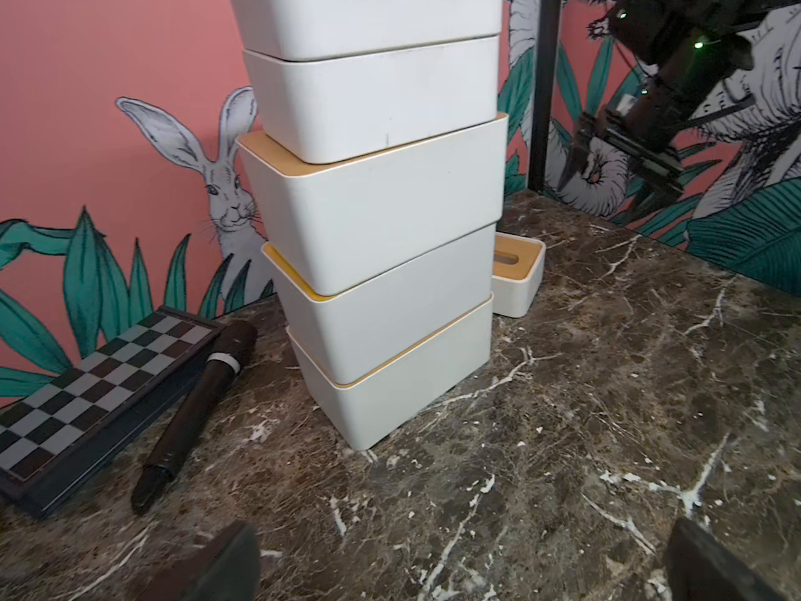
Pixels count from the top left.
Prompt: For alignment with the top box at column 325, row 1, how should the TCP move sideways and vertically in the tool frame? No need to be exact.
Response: left by 8 centimeters and up by 13 centimeters

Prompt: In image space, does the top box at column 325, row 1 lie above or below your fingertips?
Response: above

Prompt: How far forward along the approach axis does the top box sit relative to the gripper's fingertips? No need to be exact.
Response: roughly 23 centimeters

